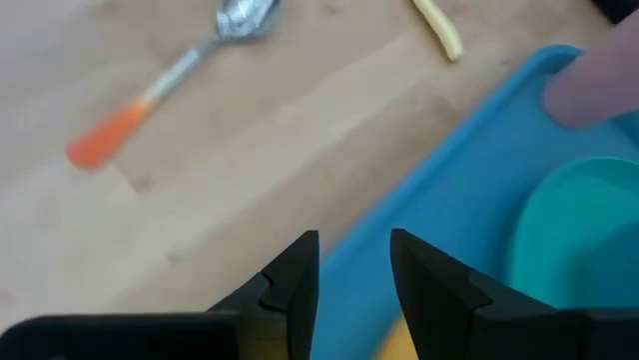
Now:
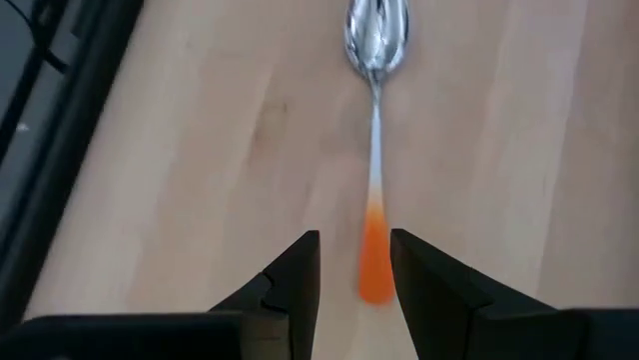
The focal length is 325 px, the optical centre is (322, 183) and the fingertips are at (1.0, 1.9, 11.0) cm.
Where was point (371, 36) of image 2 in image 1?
[236, 1]
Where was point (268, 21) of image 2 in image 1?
out of view
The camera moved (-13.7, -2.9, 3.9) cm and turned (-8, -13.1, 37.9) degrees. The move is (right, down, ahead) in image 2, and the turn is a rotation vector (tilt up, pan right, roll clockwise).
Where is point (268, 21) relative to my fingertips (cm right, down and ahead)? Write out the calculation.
Same point in image 1: out of view, so can't triangulate
Estimated depth: about 23.2 cm
Right of the camera = (x - centre x) * depth / focal length = (268 - 322) * 23.2 / 325 = -3.9 cm
Down from the camera = (y - centre y) * depth / focal length = (21 - 183) * 23.2 / 325 = -11.6 cm
From the fingertips = (right, down, depth) - fingertips = (-3.9, -11.6, 23.2) - (1.0, 1.9, 11.0) = (-4.9, -13.5, 12.2) cm
Between the fingers? no
